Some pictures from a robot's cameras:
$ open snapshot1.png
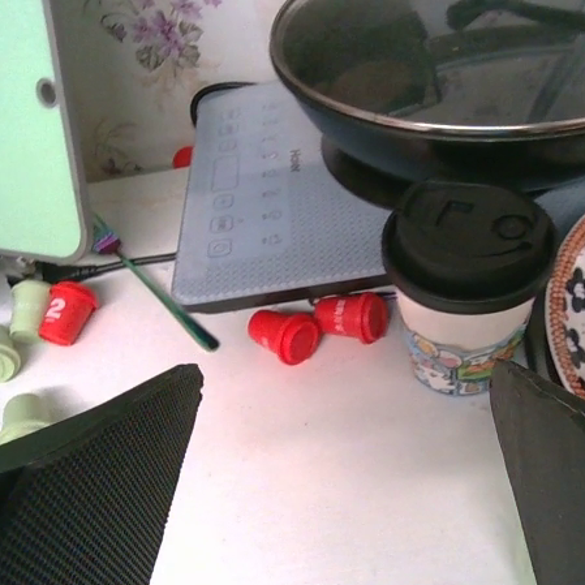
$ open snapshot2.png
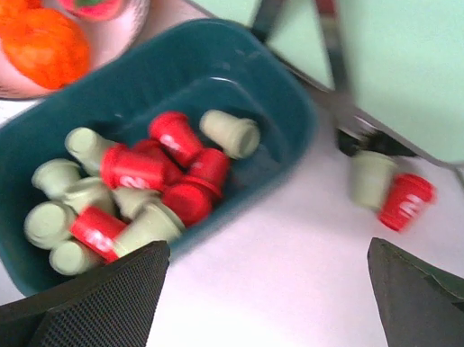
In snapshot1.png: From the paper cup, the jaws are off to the left as seen in the photo.
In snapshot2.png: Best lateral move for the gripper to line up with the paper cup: left.
